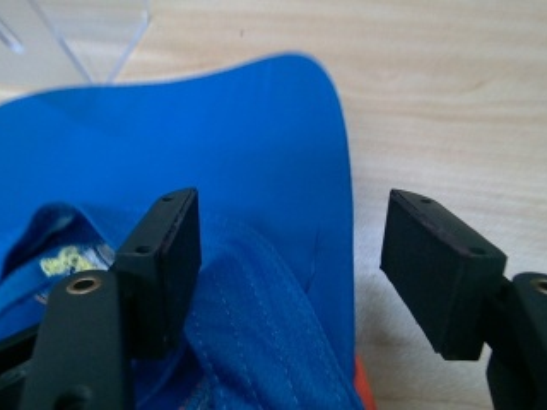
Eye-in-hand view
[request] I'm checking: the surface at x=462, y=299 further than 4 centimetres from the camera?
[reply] yes
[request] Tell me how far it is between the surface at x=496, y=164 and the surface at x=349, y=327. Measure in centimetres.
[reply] 8.6 centimetres
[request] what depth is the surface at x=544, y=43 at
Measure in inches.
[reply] 6.6 inches
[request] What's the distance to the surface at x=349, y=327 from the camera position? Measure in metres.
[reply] 0.118 metres
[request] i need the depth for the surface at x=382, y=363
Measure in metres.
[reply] 0.119 metres
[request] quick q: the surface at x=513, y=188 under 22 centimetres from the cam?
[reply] yes
